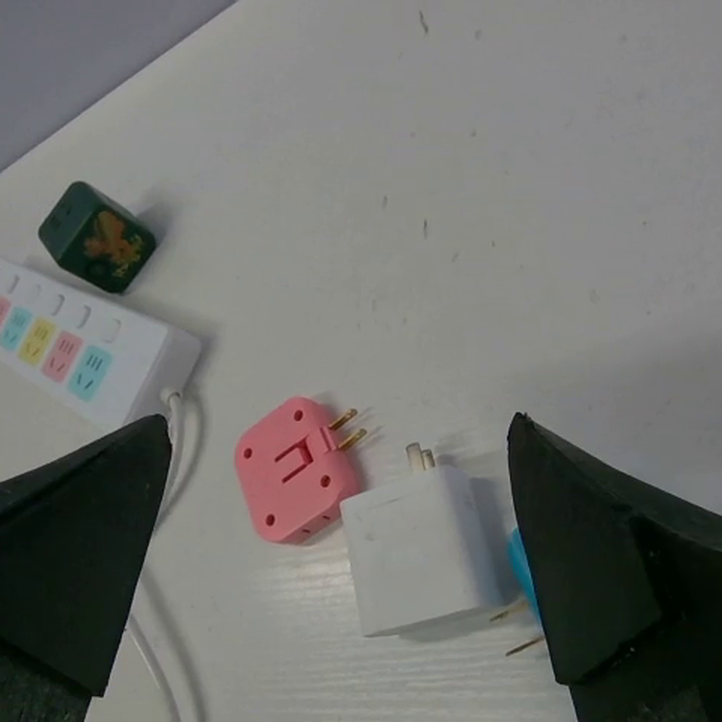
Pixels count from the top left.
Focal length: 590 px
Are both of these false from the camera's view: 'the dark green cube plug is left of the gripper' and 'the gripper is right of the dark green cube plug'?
No.
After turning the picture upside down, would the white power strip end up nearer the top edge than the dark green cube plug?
Yes.
